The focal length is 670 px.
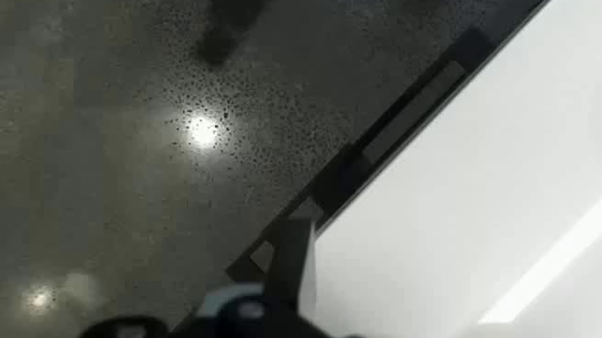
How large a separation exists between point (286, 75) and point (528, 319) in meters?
0.928

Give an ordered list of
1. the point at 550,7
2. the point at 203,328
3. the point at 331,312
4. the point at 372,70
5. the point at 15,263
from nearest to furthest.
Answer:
the point at 203,328
the point at 550,7
the point at 331,312
the point at 372,70
the point at 15,263

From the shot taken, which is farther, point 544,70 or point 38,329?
point 38,329

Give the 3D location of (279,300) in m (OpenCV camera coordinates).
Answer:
(-0.004, 0.024, 0.126)

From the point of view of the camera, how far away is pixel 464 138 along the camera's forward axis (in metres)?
0.497

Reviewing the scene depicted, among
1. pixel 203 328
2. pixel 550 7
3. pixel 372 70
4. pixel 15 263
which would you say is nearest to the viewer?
pixel 203 328

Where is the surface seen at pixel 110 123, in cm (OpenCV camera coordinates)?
(-38.2, -9.3, 141.7)

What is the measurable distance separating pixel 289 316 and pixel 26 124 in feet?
4.717

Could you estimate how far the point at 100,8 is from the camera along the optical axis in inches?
54.72

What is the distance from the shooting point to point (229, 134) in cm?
138.7

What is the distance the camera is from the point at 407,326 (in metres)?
0.516

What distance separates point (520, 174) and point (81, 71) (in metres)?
1.115

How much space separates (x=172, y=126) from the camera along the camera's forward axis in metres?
1.401

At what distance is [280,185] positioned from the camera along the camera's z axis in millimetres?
1381

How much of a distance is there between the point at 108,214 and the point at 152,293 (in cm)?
18.7

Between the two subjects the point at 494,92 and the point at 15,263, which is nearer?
the point at 494,92

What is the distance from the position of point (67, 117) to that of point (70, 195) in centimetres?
16.1

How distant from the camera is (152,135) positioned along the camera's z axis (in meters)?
1.409

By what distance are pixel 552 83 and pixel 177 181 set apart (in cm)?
102.9

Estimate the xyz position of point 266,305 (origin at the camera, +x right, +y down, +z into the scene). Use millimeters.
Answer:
(-6, 24, 121)

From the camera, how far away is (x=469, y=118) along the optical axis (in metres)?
0.495

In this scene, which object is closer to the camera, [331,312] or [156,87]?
[331,312]

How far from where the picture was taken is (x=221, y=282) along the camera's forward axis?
4.668 ft
